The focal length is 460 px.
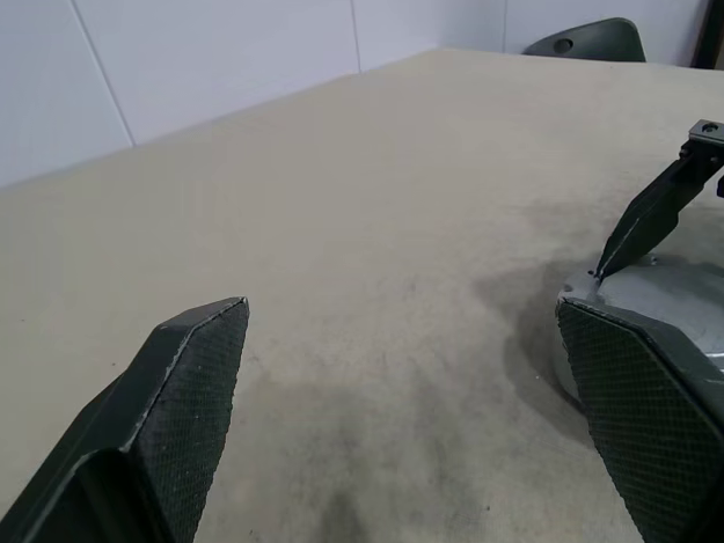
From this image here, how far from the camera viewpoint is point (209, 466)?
0.258 feet

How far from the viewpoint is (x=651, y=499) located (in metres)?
0.070

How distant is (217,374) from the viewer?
8.4cm

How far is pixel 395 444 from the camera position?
19.9 cm

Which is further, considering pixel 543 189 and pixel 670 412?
pixel 543 189

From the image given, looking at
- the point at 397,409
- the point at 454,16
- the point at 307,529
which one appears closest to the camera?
the point at 307,529

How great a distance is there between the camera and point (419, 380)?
0.740ft

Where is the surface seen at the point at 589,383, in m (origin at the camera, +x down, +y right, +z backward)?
(0.023, 0.046, -0.091)

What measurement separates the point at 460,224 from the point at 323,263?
106 millimetres

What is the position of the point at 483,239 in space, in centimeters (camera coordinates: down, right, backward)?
(-2.3, 8.6, -32.0)

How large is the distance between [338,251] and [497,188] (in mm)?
149

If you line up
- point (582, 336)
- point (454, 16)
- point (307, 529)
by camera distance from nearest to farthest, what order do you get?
point (582, 336), point (307, 529), point (454, 16)

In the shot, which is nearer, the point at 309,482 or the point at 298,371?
the point at 309,482

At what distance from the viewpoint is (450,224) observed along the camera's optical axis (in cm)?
34.2

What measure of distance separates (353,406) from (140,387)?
16.4 cm

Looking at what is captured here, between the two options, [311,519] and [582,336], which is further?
[311,519]

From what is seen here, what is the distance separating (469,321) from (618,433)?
176 mm

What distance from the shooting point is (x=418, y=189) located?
0.396 meters

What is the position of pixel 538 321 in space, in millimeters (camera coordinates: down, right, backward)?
(27, 96, -247)

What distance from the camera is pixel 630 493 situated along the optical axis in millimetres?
76

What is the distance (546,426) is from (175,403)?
17.4 centimetres

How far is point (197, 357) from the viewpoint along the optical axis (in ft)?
0.248
